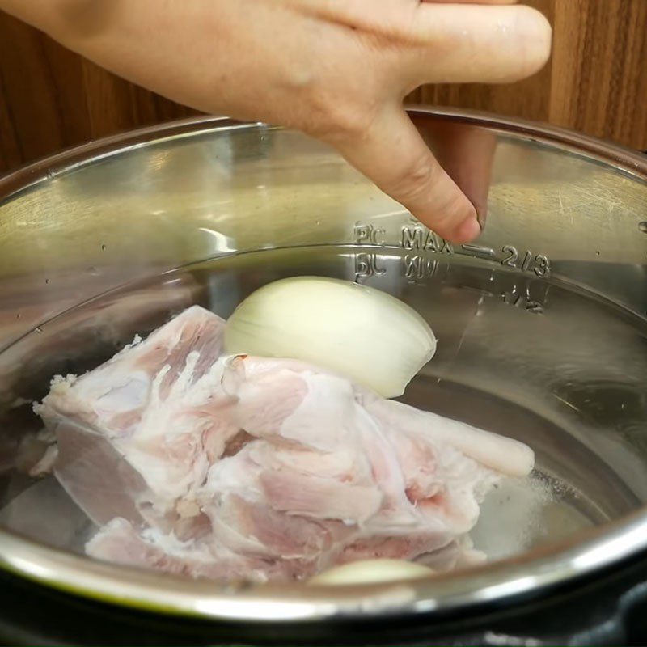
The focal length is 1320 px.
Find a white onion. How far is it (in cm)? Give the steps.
Pixel: (335, 330)
Opposite edges: (234, 312), (435, 349)
Size in pixels = √((435 − 234)² + (349 − 312)²) = 204 px
Physical size ≈ 7.5 cm
Distance from the camera = focal length × physical size ÷ size in pixels = 1320 × 7.5 ÷ 204 = 48.5 cm
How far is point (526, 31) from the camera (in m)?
0.414
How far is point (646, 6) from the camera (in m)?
0.541
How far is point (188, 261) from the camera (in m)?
0.550
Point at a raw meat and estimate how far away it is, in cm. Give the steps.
Pixel: (263, 464)
Opposite edges: (44, 420), (526, 472)
Size in pixels = √((526 − 44)² + (472 − 420)²) = 485 px
Physical size ≈ 16.0 cm
Distance from the camera = focal length × physical size ÷ size in pixels = 1320 × 16.0 ÷ 485 = 43.5 cm
